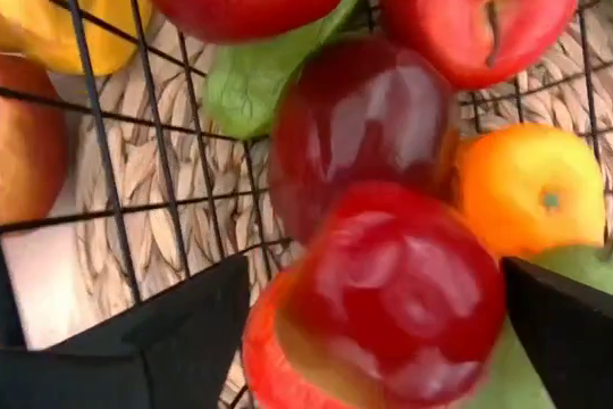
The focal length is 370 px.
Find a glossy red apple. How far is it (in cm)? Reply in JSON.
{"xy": [362, 118], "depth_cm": 12.4}
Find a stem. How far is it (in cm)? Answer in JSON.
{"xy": [490, 57], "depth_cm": 14.4}
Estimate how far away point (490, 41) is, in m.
0.143
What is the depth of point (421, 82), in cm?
12.8
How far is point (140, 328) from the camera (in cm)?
6.3
